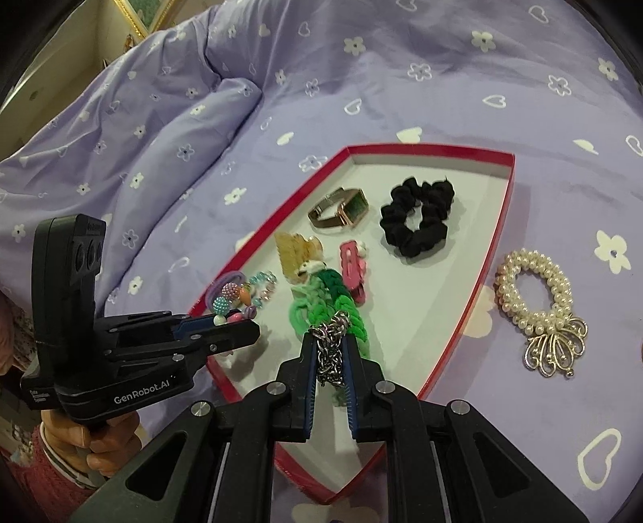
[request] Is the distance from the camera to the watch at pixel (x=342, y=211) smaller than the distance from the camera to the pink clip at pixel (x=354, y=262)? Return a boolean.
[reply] False
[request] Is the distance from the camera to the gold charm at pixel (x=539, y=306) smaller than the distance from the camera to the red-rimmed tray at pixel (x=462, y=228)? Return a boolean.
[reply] True
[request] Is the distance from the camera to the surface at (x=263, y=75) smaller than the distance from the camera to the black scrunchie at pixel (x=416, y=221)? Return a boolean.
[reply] False
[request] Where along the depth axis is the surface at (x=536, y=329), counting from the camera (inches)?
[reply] 4.0 in, roughly.
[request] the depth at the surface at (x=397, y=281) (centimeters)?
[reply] About 17.0 cm.
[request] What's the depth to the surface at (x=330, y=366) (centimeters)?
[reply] Its depth is about 12.3 cm.
